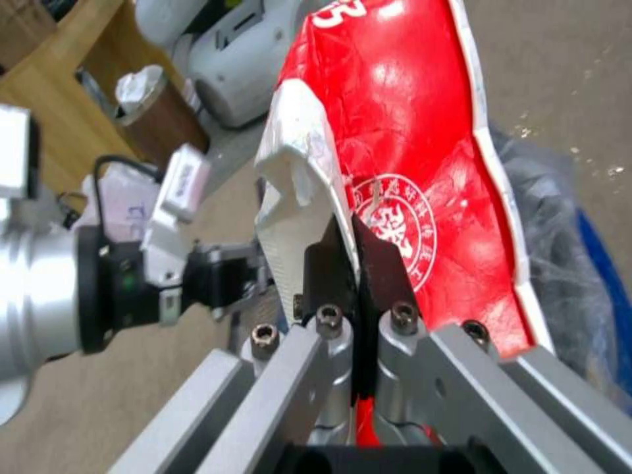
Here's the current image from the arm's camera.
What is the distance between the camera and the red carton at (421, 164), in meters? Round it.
roughly 0.17 m

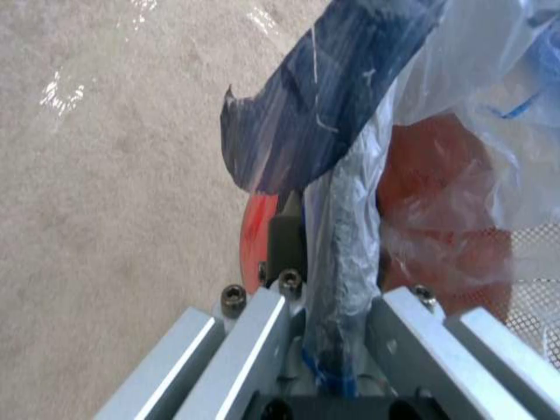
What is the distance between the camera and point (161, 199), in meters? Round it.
roughly 0.42 m

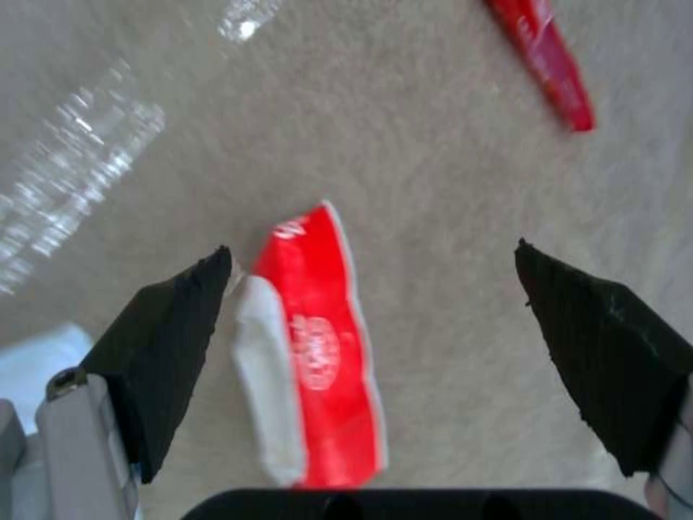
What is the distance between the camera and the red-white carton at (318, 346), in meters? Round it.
roughly 0.24 m

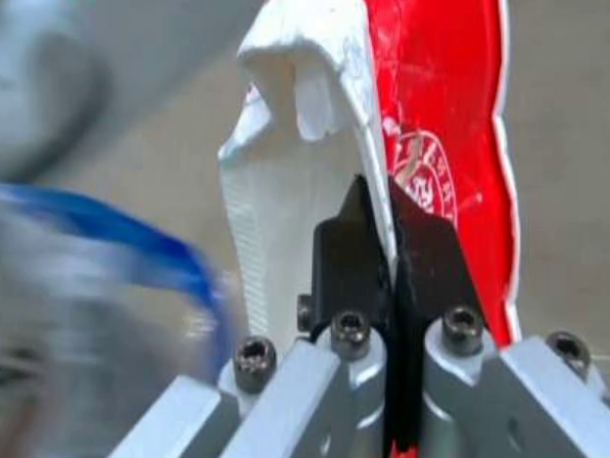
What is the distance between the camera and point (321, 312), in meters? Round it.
roughly 0.10 m

